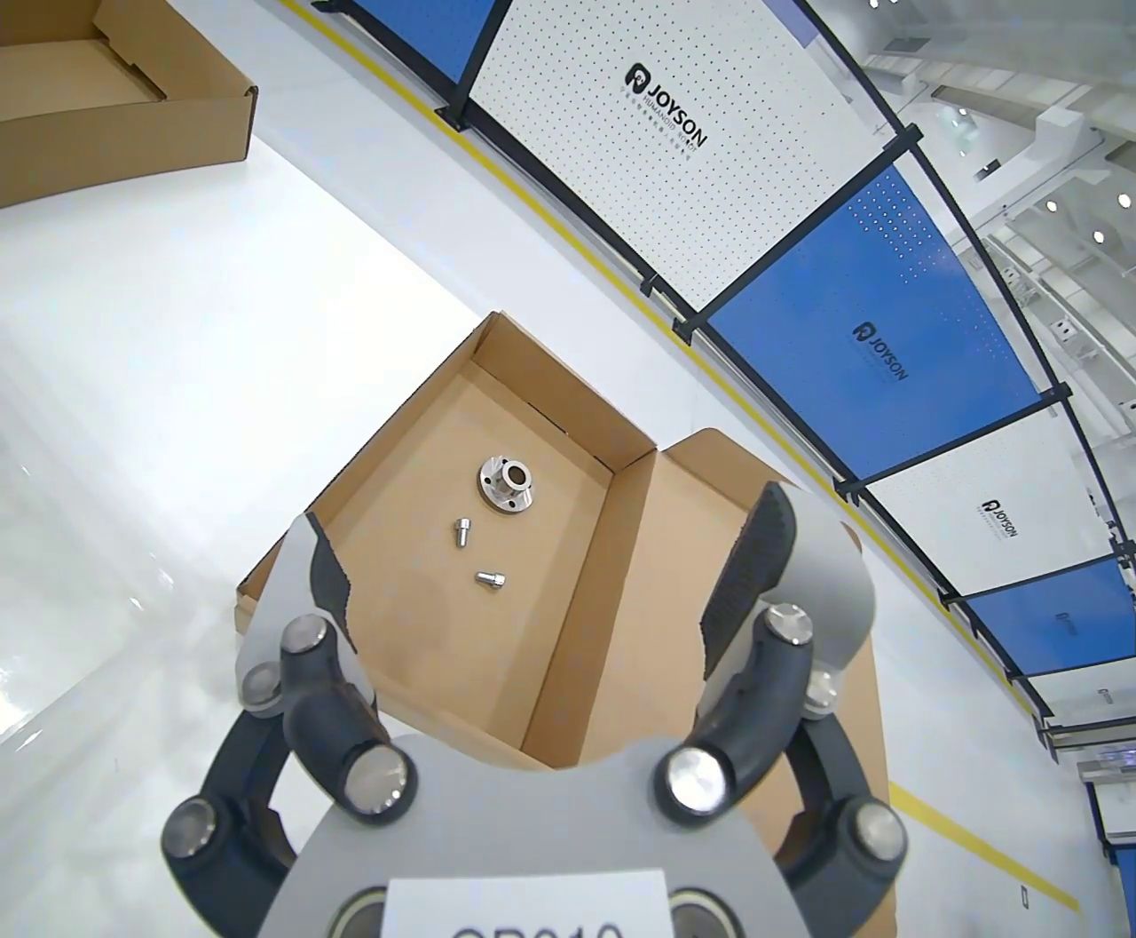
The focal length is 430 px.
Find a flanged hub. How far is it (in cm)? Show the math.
Location: (504, 485)
Endpoints: (506, 457), (506, 513)
Apparent size = 513 − 457 = 56 px
Real size ≈ 4.6 cm
Depth = focal length × real size ÷ apparent size = 430 × 4.6 ÷ 56 = 35.3 cm
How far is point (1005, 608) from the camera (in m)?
2.19
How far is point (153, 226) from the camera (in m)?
0.30
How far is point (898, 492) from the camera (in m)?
1.98
